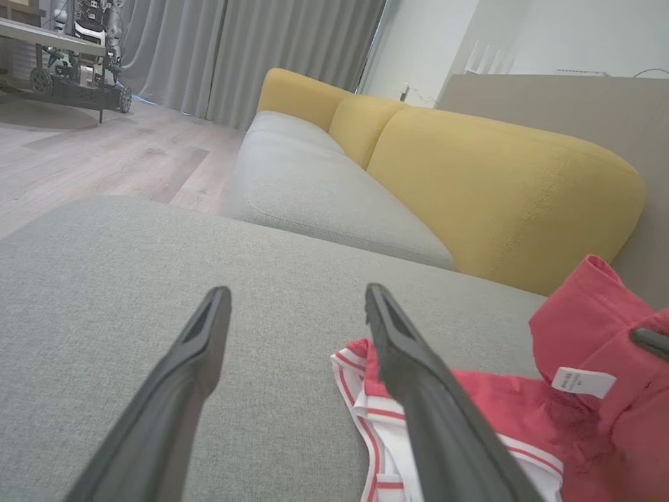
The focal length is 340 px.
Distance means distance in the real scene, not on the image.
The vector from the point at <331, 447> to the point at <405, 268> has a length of 36.0 centimeters.
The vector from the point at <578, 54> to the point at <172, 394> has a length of 179.6 centimeters.
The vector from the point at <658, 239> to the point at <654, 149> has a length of 21.6 centimeters.
